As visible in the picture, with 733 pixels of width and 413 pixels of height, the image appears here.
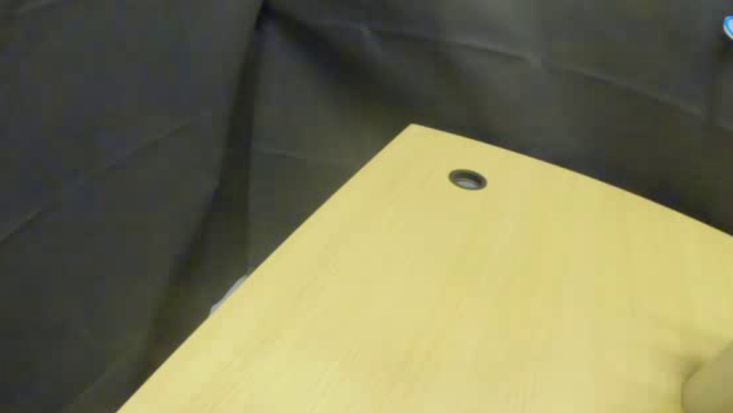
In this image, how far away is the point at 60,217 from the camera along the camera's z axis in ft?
1.890

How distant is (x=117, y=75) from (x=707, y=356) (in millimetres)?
987

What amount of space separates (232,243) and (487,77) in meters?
0.760

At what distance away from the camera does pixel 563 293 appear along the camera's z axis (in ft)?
1.423

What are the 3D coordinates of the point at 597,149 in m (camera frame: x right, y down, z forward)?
(0.442, -0.139, 0.724)

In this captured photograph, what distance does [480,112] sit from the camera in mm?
819

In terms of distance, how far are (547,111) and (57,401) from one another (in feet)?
3.843

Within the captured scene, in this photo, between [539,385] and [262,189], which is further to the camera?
[262,189]

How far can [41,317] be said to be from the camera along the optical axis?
1.837 ft

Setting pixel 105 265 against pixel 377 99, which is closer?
pixel 105 265

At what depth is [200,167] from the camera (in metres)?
0.879

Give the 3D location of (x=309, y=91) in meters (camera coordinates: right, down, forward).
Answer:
(-0.134, -0.316, 0.971)

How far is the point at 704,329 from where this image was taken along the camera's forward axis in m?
0.391

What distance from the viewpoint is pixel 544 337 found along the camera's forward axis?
14.75 inches

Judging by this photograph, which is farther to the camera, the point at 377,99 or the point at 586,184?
the point at 377,99

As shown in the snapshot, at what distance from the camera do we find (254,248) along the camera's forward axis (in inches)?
47.32

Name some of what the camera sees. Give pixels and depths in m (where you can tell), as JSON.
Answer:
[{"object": "white cup", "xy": [721, 393]}, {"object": "wooden table", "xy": [468, 317], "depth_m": 0.398}]

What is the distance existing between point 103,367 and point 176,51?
746 millimetres
